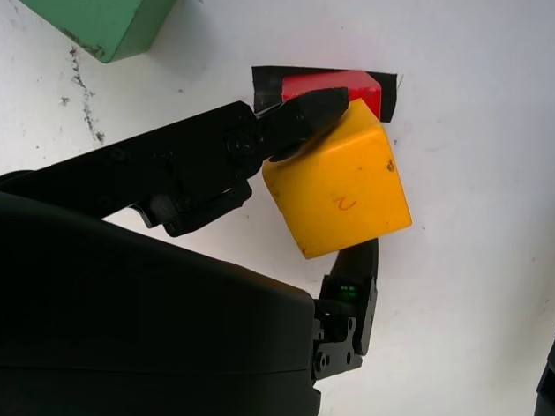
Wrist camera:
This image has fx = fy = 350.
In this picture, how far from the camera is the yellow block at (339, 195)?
It's roughly 13.0 cm from the lens.

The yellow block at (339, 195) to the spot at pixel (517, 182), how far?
Straight line: 17.9 cm.

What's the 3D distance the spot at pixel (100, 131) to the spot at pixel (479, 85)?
Roughly 23.9 cm.

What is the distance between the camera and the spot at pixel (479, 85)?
Roughly 20.4 cm from the viewpoint.

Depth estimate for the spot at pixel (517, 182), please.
Its depth is about 23.6 cm.

